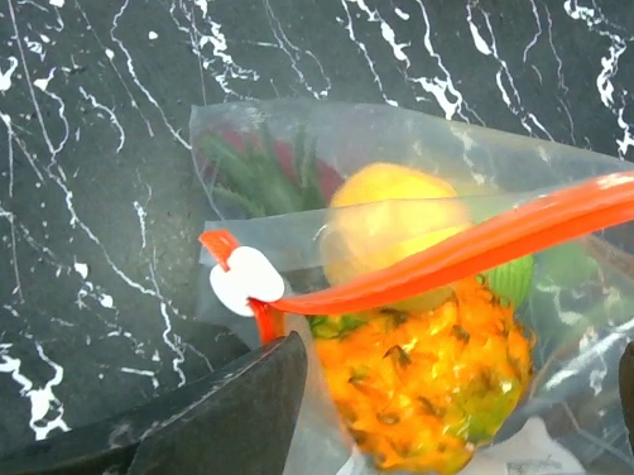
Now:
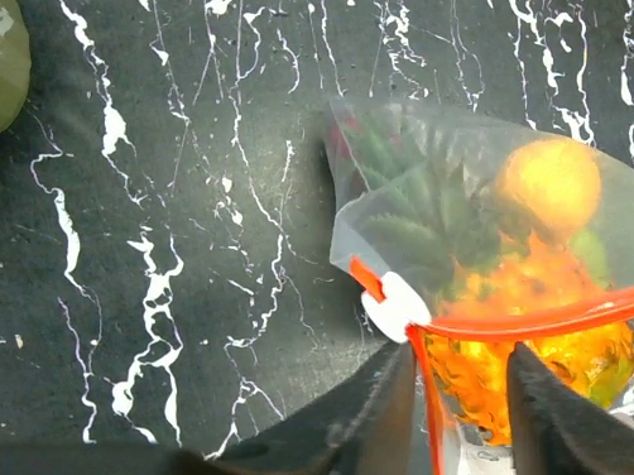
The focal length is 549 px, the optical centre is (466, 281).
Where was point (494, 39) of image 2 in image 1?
[324, 29]
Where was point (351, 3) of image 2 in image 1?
[153, 35]
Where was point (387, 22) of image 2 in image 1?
[200, 44]
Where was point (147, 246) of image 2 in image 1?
[12, 365]
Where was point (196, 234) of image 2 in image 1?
[65, 333]
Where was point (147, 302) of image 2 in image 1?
[34, 423]
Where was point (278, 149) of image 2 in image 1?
[127, 215]
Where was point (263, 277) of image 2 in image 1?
[158, 353]
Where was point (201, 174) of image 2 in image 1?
[48, 268]
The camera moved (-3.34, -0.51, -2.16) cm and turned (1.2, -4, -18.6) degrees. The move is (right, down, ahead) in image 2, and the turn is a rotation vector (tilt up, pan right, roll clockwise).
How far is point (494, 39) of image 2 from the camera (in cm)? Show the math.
Match in image 1: (324, 29)
Lens distortion: small
Without the rotation = (324, 29) rotated by (-1.2, 4, 18.6) degrees = (448, 20)
Disparity in x = 448 - 494 = -46 px
Pixels from centre = 448 - 466 = -18 px
Depth = (focal length * move right - pixels from centre * move ahead) / disparity = (549 * (-3.34) - (-18) * (-2.16)) / (-46) = (-1833.66 - 38.88) / (-46) = -1872.54 / (-46) = 40.7 cm
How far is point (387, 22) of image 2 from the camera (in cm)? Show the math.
Match in image 1: (200, 44)
Lens distortion: small
Without the rotation = (200, 44) rotated by (-1.2, 4, 18.6) degrees = (331, 0)
Disparity in x = 331 - 387 = -56 px
Pixels from centre = 331 - 466 = -135 px
Depth = (focal length * move right - pixels from centre * move ahead) / disparity = (549 * (-3.34) - (-135) * (-2.16)) / (-56) = (-1833.66 - 291.6) / (-56) = -2125.26 / (-56) = 38.0 cm
